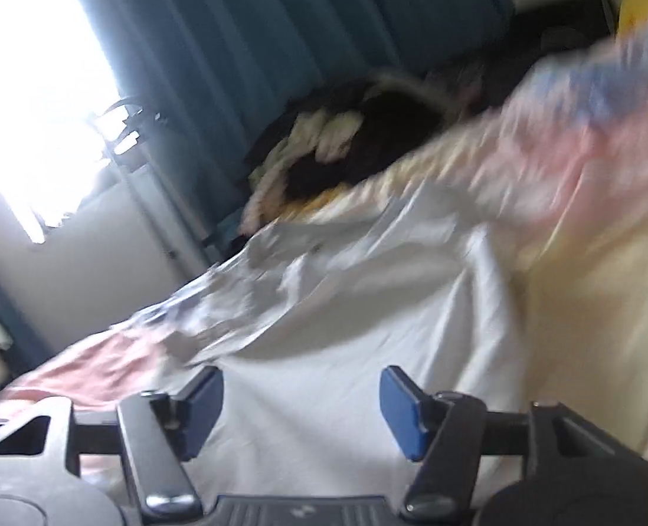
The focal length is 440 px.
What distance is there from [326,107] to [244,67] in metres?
0.403

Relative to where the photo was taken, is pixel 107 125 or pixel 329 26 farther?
pixel 329 26

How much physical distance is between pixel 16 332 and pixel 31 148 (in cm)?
82.7

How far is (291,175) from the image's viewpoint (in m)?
1.399

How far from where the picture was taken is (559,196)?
39.6cm

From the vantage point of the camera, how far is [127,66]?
1409mm

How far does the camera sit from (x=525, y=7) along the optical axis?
1486 mm

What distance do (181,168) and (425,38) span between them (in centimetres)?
110.8

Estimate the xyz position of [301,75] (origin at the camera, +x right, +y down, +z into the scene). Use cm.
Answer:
(-7.9, -72.4, 159.4)

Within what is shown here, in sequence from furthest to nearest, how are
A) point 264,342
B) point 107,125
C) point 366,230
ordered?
point 107,125, point 366,230, point 264,342

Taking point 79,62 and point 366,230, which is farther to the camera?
point 79,62

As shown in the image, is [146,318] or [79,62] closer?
[146,318]

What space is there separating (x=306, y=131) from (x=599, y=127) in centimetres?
102.5

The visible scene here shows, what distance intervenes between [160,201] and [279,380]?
4.107ft

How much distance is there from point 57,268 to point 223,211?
0.809 meters

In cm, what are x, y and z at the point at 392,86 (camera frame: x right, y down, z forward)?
(22.3, -56.6, 132.4)

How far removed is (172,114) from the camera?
1.504 m

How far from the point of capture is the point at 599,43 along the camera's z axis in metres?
1.015

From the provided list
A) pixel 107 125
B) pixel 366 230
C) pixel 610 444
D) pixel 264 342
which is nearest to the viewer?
pixel 610 444

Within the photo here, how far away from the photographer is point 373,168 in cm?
122.5

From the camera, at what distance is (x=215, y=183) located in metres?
1.619

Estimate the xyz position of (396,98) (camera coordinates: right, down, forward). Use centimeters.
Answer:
(23.0, -51.4, 130.1)

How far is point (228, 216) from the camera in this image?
1.582 meters
